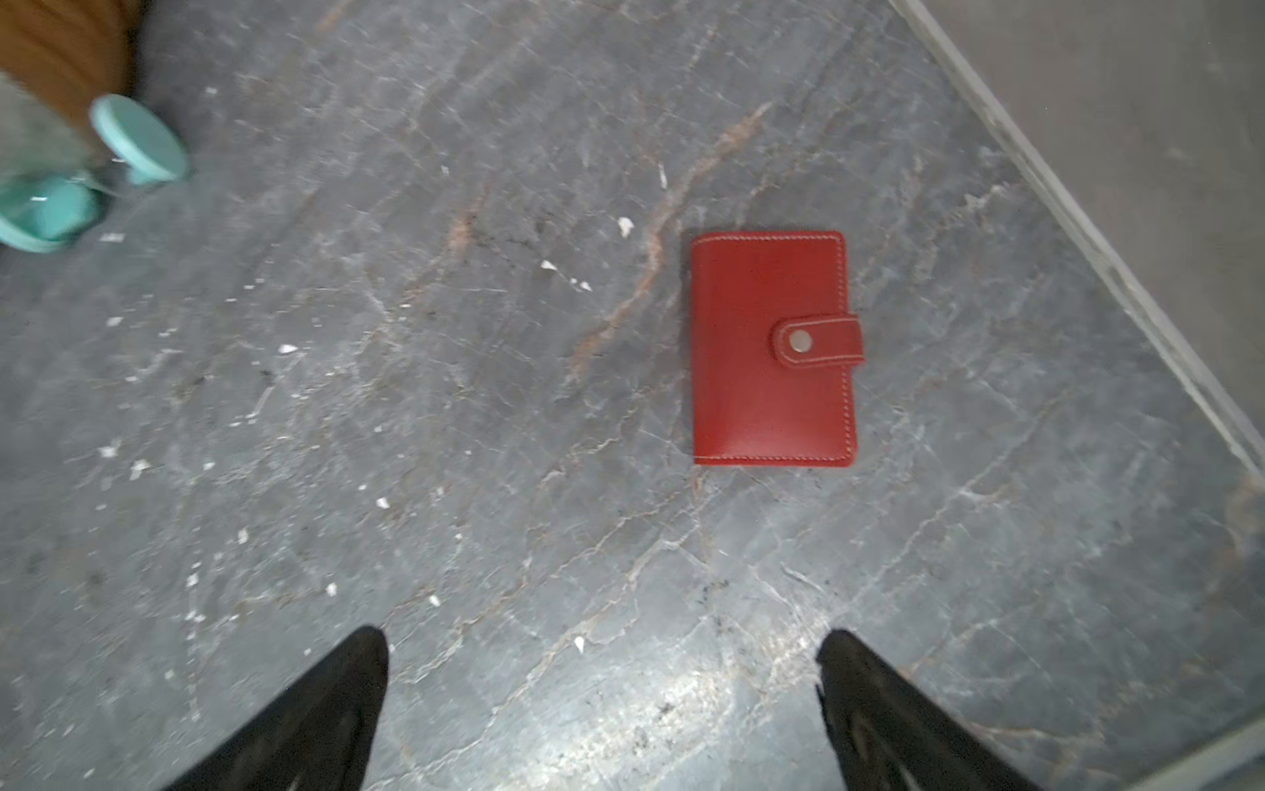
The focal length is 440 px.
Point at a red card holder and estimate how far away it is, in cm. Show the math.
Location: (775, 333)
Edges: (776, 233), (778, 465)
Apparent span = sqrt((778 - 776)^2 + (465 - 233)^2) = 232 px
True span ≈ 10.5 cm
Distance from the camera = focal length * true span / apparent span = 440 * 10.5 / 232 = 19.9 cm
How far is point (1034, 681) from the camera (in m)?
0.199
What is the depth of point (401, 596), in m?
0.236
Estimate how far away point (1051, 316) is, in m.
0.216
